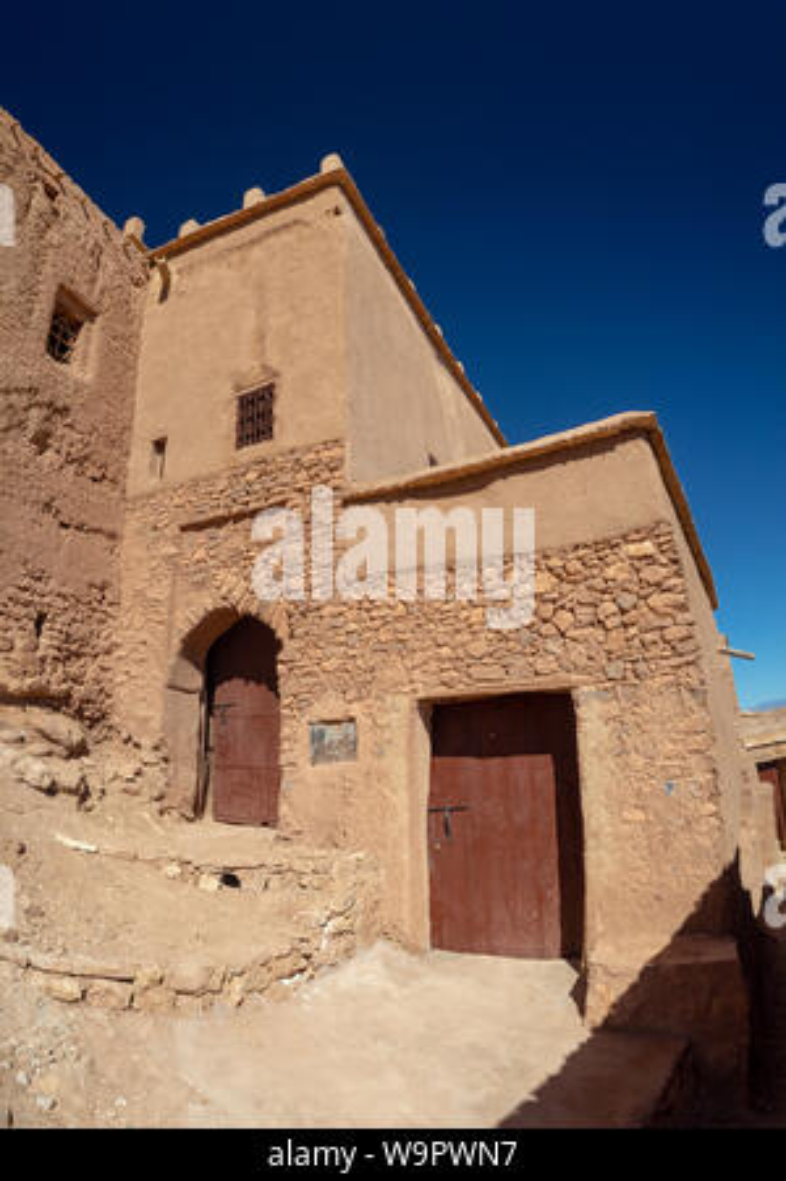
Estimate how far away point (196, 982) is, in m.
4.369
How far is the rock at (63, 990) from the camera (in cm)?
396.3
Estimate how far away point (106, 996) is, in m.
4.086
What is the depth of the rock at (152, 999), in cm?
419.9
